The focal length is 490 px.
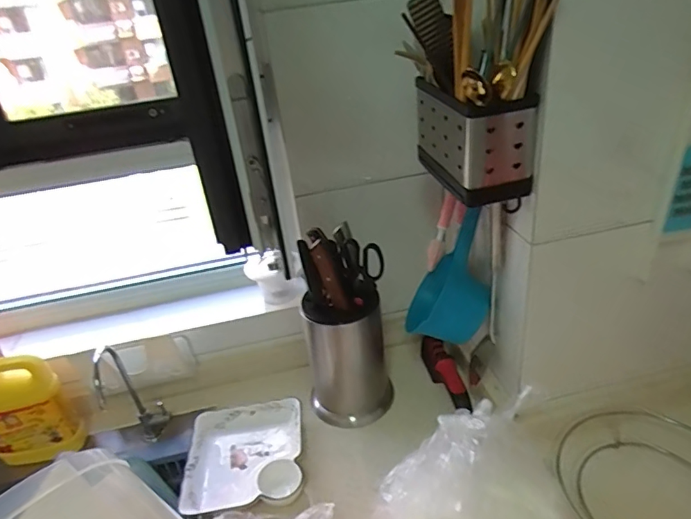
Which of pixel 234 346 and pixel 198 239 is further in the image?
pixel 198 239

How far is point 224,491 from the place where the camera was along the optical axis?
82.3cm

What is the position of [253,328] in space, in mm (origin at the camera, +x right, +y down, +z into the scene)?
(-189, 143, 1021)

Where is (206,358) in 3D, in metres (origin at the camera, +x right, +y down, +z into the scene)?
(-0.284, 0.202, 1.009)

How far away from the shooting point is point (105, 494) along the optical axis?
1.703ft

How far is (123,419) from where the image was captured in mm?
1023

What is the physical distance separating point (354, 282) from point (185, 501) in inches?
17.03

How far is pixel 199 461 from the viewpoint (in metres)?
0.845

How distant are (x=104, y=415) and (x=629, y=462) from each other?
3.125 feet

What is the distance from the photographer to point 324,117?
938 millimetres

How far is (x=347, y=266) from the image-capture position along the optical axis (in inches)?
31.98

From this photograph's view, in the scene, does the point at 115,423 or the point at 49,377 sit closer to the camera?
the point at 49,377

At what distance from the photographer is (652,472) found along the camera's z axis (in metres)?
0.704

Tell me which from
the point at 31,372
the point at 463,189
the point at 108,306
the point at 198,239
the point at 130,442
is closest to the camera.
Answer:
the point at 463,189

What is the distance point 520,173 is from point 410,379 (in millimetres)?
566

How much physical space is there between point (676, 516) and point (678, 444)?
0.333ft

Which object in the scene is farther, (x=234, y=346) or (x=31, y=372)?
(x=234, y=346)

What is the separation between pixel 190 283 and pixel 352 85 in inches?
21.80

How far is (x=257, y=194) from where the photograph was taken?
437 mm

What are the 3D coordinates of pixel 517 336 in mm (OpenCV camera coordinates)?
(263, 118, 755)

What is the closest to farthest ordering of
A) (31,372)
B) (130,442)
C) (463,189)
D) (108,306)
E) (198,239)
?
(463,189)
(31,372)
(130,442)
(108,306)
(198,239)

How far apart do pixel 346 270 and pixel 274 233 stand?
0.359 m

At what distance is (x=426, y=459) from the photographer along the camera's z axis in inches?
26.53
